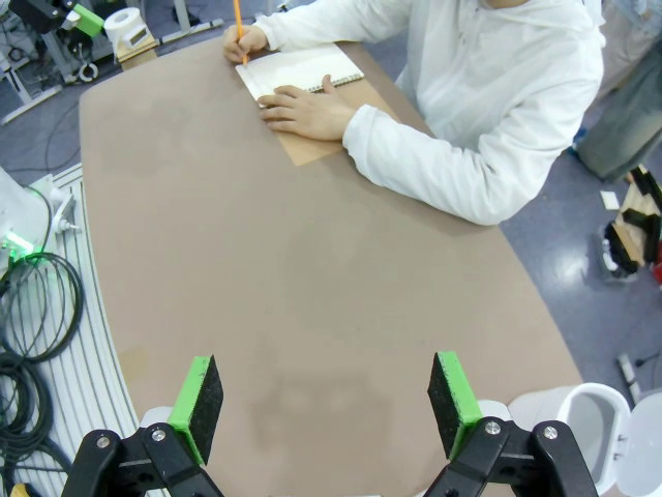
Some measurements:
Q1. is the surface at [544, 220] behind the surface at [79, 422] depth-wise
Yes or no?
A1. yes

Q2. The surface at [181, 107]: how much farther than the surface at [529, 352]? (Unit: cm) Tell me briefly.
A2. Estimated 13.1 cm.

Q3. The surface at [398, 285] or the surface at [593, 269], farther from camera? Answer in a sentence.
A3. The surface at [593, 269] sits farther back.

